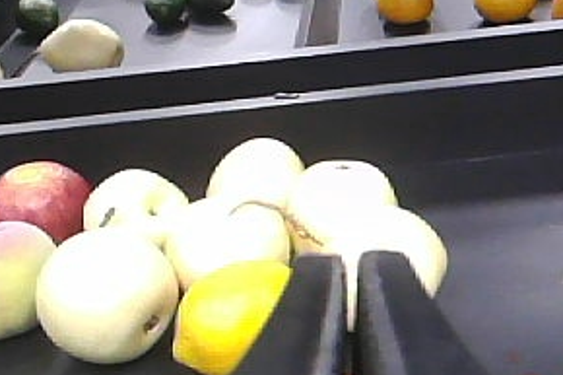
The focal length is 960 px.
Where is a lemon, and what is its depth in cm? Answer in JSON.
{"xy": [228, 313], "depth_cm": 56.0}
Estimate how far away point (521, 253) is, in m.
0.685
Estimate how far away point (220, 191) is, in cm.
69.5
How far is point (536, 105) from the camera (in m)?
0.826
